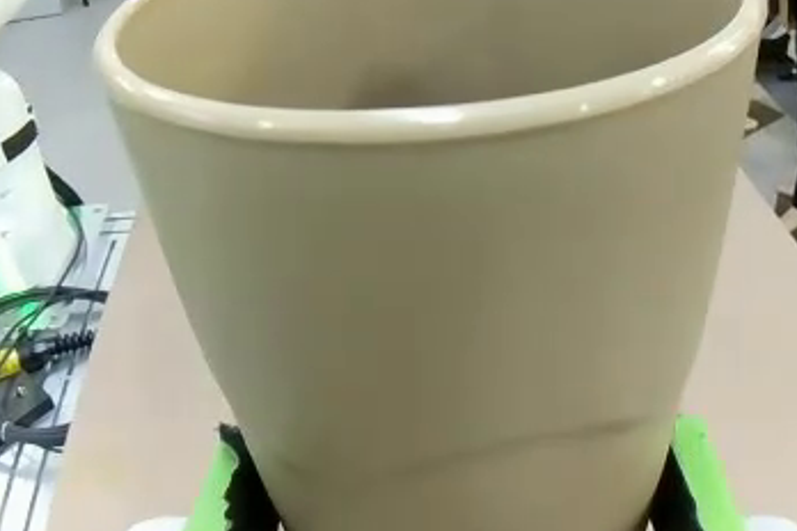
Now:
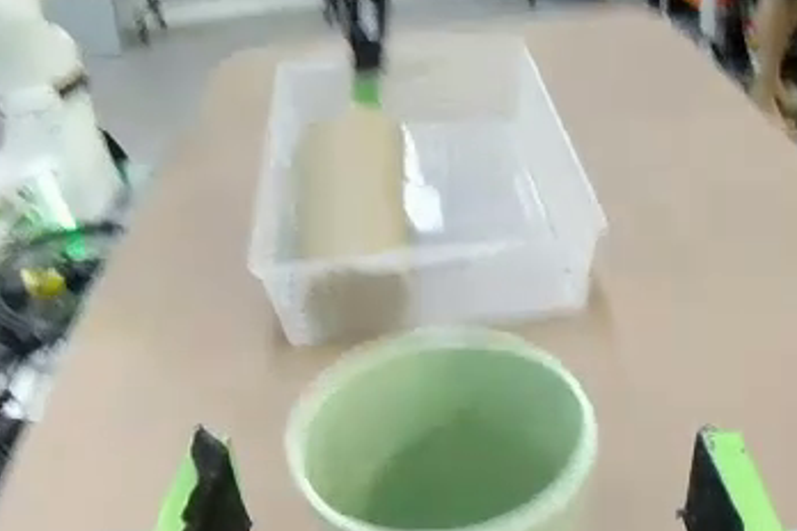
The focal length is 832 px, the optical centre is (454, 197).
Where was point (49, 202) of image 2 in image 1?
[0, 267]
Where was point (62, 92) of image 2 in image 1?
[10, 151]
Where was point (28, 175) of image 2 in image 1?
out of view
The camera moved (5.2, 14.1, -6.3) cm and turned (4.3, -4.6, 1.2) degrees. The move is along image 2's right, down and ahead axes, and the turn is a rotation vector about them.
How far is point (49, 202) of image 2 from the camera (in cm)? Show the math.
Match in image 1: (0, 267)
Lens distortion: too large to triangulate
Depth by eye ≈ 90.1 cm
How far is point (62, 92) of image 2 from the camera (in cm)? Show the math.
Match in image 1: (10, 151)
Lens distortion: too large to triangulate
Depth by eye ≈ 87.7 cm
